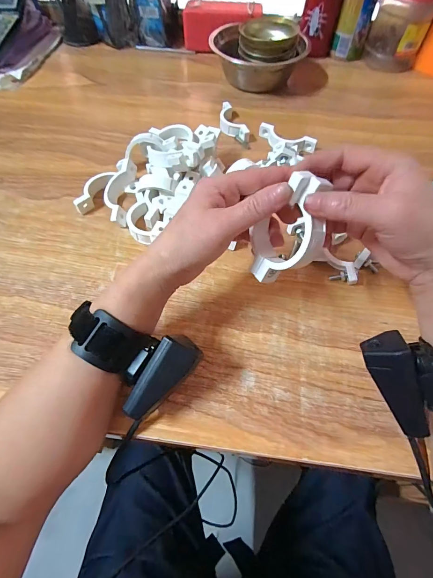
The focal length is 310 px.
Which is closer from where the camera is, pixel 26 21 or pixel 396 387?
pixel 396 387

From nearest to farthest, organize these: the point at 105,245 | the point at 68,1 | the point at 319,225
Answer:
the point at 319,225 → the point at 105,245 → the point at 68,1

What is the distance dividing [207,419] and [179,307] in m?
0.114

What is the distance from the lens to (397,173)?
20.2cm

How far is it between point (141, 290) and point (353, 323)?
215mm

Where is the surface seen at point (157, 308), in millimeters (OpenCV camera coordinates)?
(-48, 15, 252)

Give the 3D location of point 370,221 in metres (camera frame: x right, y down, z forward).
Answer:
(0.096, -0.042, 0.195)

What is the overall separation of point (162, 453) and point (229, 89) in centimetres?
63.1

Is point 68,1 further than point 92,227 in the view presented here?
Yes

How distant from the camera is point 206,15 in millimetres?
579

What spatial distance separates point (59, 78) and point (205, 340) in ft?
1.932

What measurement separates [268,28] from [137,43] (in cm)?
28.5

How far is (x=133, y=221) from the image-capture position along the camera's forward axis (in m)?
0.372

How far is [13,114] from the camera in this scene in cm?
52.6

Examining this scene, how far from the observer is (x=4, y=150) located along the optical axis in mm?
465

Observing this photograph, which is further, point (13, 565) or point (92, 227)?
point (92, 227)

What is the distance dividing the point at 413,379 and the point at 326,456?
99mm

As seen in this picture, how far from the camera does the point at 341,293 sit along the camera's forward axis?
0.337 metres

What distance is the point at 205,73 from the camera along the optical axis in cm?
63.0

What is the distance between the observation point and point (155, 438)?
0.857 ft

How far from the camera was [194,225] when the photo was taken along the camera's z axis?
22.1cm

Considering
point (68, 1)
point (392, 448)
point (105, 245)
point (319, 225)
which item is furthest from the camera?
point (68, 1)

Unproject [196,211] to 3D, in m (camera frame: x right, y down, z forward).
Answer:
(-0.014, -0.056, 0.226)
